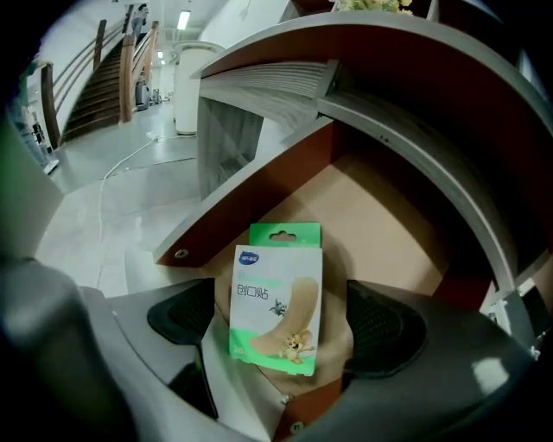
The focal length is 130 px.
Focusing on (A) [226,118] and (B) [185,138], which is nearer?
(A) [226,118]

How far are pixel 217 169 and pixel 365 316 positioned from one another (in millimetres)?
836

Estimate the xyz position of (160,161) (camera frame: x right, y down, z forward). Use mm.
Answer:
(-659, -330, 559)

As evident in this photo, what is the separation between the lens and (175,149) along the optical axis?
0.683 m

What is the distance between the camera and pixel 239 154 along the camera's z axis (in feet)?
2.361

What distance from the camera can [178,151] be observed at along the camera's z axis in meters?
0.676

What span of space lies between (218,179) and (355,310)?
85.6 centimetres

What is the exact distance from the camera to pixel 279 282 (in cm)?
10.0

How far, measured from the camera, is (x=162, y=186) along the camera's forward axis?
25.07 inches

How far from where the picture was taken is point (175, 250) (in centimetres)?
9.6

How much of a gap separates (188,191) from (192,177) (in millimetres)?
107

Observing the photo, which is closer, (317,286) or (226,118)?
(317,286)

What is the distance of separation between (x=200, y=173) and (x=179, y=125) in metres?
0.711

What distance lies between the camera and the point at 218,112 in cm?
47.4

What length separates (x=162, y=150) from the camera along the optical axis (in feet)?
2.095

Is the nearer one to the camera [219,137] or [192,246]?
[192,246]

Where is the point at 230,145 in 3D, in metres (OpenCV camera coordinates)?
(-0.255, -0.406, 0.641)
